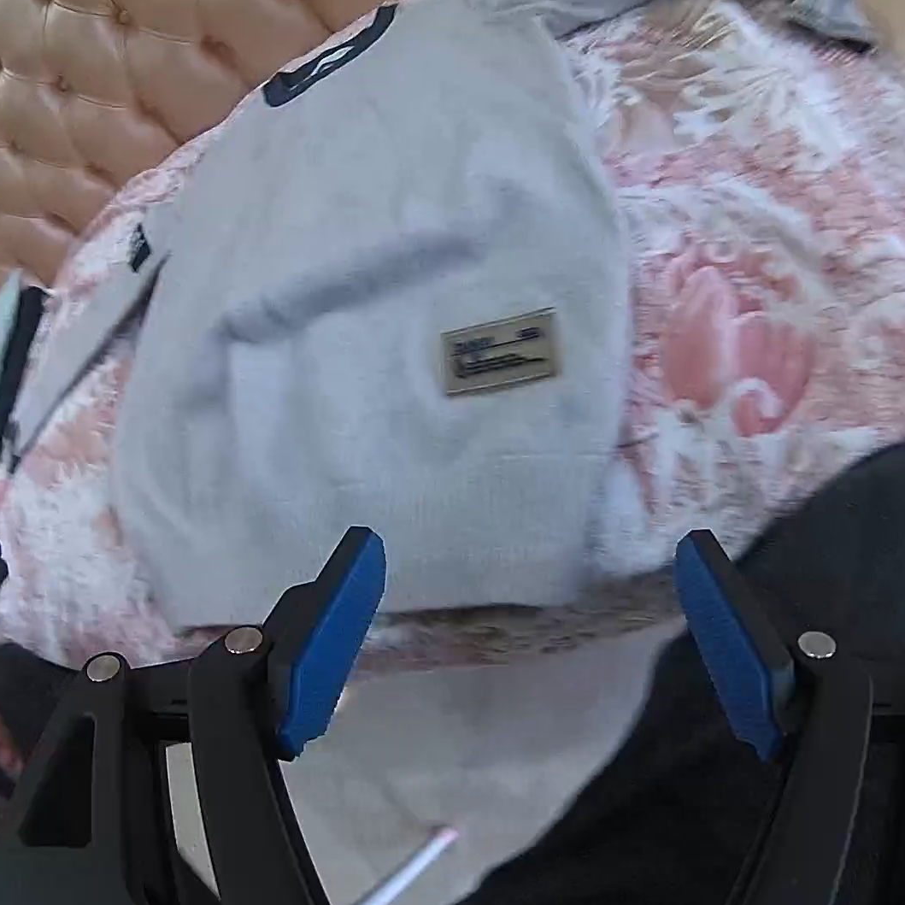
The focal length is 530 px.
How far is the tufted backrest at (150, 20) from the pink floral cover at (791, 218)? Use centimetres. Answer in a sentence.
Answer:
The vector from the tufted backrest at (150, 20) to the pink floral cover at (791, 218) has a length of 72.3 cm.
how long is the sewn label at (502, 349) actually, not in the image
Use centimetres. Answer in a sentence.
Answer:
The maximum extent of the sewn label at (502, 349) is roughly 4.3 cm.
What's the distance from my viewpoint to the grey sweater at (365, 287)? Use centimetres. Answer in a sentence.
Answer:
The distance between the camera and the grey sweater at (365, 287) comes out to 21.2 cm.
